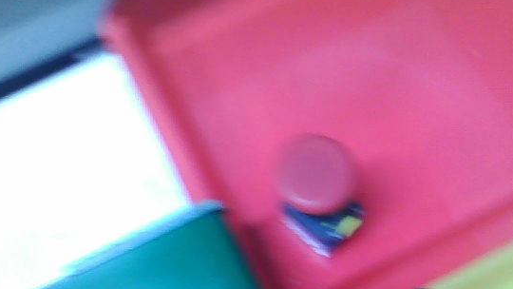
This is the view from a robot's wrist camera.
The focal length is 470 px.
Query: If the robot picked up the red tray at [437, 82], which horizontal direction would it need to carry it to reach the red button?
Result: left
Query: Is the red button thinner than 0.01 metres in width? Return a boolean.
Result: False
Query: On screen, is the red tray at [437, 82] positioned down or up compared with the red button?
Result: up
